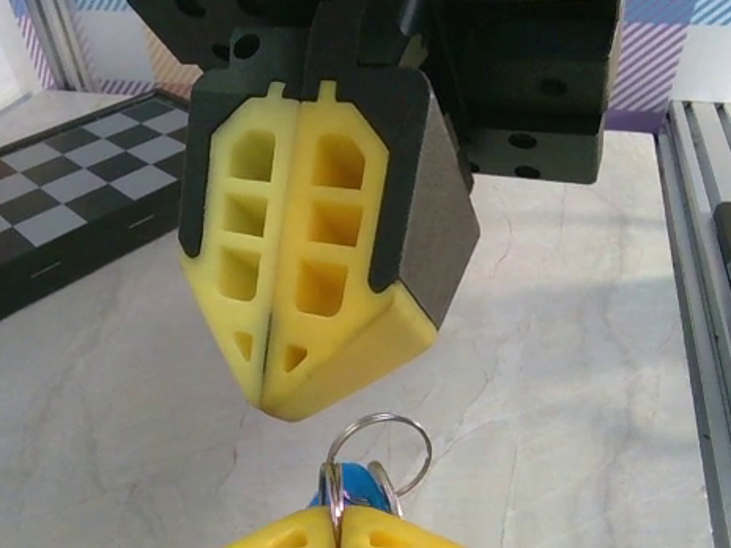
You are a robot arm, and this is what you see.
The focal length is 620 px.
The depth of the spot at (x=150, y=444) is thirty-three centimetres.
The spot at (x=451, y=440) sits thirty-three centimetres from the camera.
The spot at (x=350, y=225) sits twelve centimetres from the camera.
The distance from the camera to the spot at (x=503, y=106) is fourteen centimetres.
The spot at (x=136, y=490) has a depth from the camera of thirty-one centimetres.
